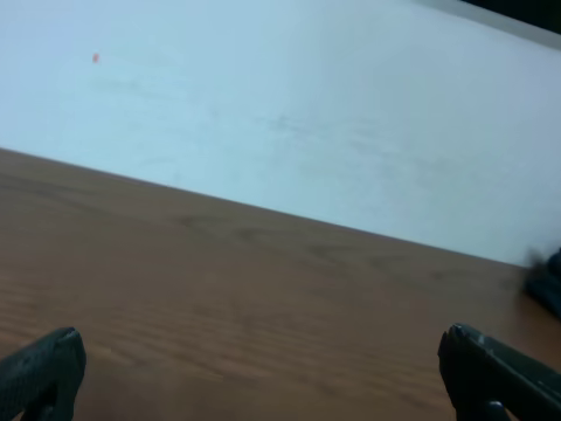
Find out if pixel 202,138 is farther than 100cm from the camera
No.

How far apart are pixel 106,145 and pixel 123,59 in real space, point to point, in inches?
Roughly 5.1in.

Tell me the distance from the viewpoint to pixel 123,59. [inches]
Roughly 20.2in.

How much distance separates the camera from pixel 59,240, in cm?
Roughly 40.5cm.

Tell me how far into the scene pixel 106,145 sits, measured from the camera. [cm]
Roughly 56.2cm.

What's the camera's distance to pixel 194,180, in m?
Roughly 0.599m.

